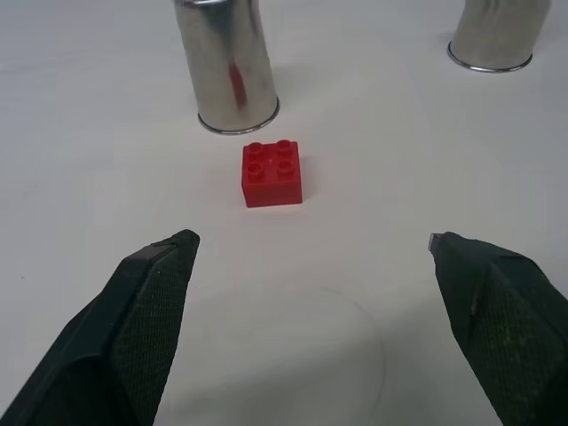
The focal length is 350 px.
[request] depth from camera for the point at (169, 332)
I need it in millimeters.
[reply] It's 80 mm away.
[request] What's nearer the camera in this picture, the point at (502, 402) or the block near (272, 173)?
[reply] The point at (502, 402).
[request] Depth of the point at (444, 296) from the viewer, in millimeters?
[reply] Looks like 92 mm.
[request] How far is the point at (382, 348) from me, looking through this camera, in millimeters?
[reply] Roughly 137 mm from the viewpoint.
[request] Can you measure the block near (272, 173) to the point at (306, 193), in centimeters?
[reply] ~2.5 cm
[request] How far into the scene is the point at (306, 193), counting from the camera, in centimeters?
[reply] The point at (306, 193) sits about 19.7 cm away.
